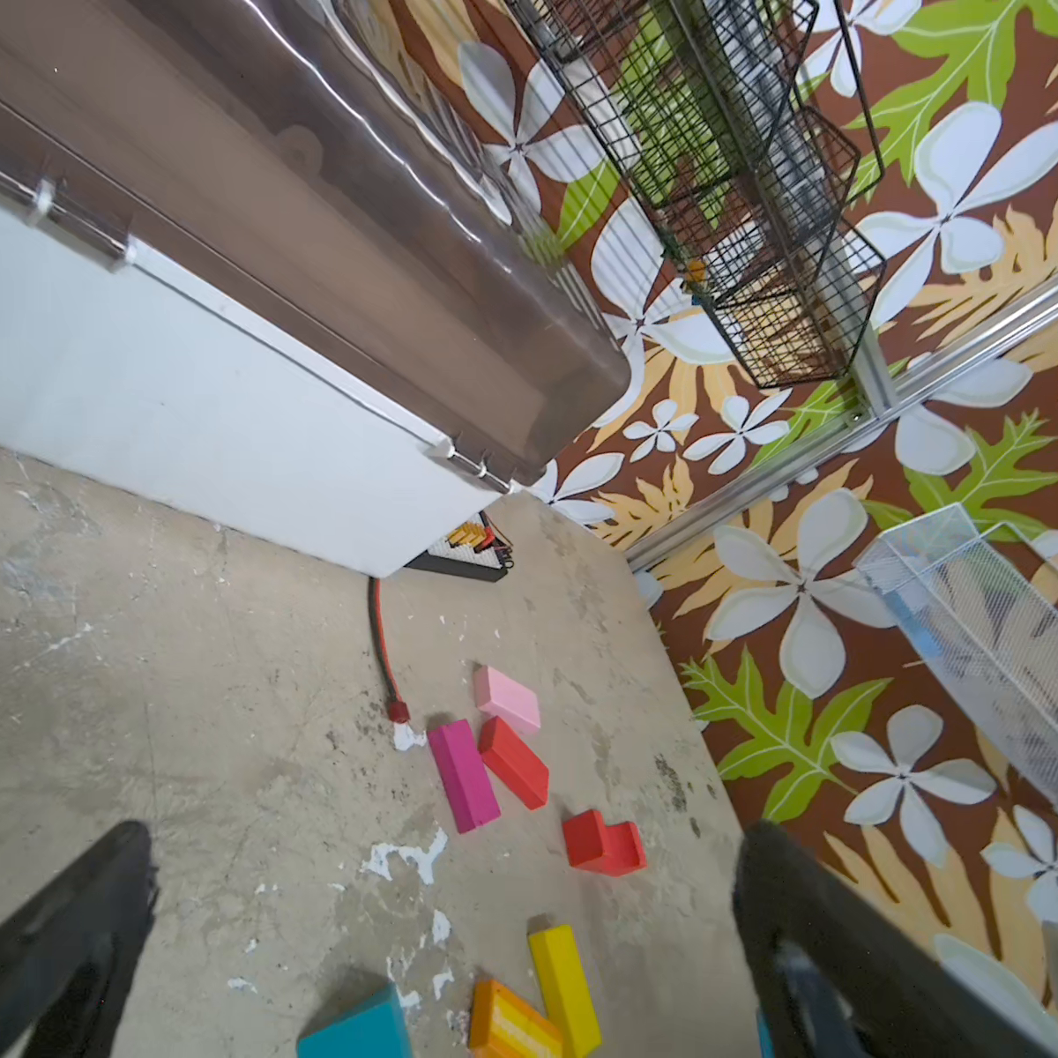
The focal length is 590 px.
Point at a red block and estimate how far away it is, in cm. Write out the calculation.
Pixel: (504, 751)
Opposite edges: (482, 727), (547, 801)
Apparent span = sqrt((547 - 482)^2 + (801 - 727)^2) = 98 px
True span: about 6.7 cm
Depth = focal length * true span / apparent span = 590 * 6.7 / 98 = 40.3 cm
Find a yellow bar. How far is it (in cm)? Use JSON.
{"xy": [557, 960], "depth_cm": 35.3}
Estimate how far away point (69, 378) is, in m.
0.245
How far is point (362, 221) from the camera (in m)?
0.225
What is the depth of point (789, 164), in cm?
49.6
